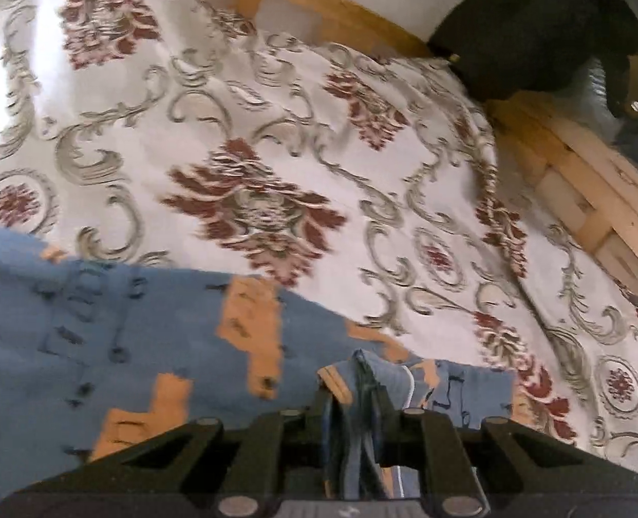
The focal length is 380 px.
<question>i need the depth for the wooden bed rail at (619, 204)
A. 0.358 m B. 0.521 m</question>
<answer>B. 0.521 m</answer>
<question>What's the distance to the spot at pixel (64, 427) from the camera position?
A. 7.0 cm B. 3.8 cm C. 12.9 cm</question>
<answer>C. 12.9 cm</answer>
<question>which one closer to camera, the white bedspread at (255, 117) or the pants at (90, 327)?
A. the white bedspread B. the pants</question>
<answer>B. the pants</answer>
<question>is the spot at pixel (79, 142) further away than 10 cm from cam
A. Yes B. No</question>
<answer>A. Yes</answer>
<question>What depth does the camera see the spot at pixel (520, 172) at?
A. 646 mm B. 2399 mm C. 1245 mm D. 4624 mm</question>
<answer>A. 646 mm</answer>
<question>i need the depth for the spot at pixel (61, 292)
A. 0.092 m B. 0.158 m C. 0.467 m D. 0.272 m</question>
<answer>B. 0.158 m</answer>
